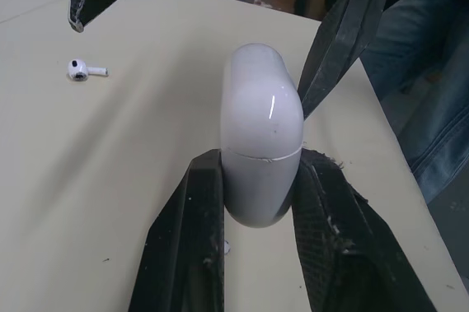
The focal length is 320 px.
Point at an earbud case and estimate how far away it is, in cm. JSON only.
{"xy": [259, 100], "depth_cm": 7.2}
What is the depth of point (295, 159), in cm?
7.6
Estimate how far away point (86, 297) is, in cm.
12.9
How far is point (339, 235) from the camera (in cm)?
6.1
